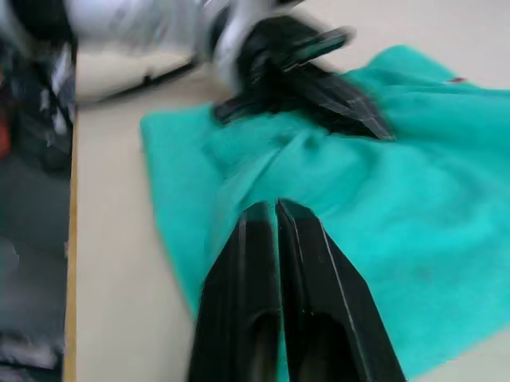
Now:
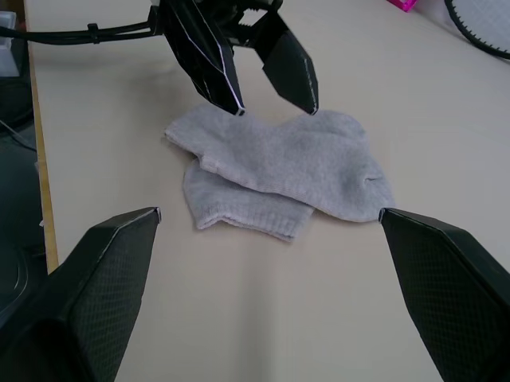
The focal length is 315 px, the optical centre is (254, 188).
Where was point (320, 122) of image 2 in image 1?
hidden
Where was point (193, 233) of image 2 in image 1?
hidden
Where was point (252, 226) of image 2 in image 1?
hidden
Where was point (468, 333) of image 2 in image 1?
on the gripper
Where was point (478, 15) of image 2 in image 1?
out of view
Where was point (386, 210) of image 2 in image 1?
on the gripper
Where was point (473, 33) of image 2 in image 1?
out of view
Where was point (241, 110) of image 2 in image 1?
moved
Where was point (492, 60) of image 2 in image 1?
out of view
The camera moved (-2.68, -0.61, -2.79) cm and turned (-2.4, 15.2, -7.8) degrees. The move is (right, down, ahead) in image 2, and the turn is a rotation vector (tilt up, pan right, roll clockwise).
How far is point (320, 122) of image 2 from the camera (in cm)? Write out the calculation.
In image 1: hidden, so can't triangulate
Estimated depth ≈ 28.1 cm
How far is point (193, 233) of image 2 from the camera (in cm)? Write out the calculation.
In image 1: hidden, so can't triangulate
Estimated depth ≈ 19.1 cm
